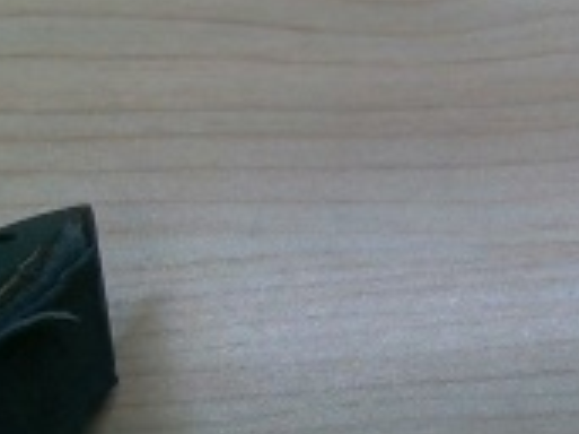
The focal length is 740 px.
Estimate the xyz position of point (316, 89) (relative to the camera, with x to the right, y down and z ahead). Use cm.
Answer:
(0.6, -2.6, 15.3)

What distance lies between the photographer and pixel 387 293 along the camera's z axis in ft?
0.434

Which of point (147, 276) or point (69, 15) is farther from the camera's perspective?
point (69, 15)

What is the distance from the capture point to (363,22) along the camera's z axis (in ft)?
0.521

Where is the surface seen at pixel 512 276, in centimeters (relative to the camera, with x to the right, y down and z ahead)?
(4.1, 1.1, 13.0)

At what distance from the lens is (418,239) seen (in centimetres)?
13.6

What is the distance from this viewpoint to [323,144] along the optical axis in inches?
5.80

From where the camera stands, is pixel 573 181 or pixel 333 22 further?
pixel 333 22

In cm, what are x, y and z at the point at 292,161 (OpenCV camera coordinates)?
(0.1, -1.1, 14.7)

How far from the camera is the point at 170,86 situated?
15.9 centimetres

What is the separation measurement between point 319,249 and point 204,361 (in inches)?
1.13

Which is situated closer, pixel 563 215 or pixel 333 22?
pixel 563 215

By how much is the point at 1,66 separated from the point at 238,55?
51mm

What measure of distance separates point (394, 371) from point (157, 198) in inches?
2.25

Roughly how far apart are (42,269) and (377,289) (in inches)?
2.52

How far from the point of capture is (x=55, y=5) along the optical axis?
17.3 cm

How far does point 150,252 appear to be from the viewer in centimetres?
14.3

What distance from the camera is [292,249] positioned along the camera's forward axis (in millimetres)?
139

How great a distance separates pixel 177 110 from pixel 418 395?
0.249ft

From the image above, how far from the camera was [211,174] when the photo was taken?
0.148 metres
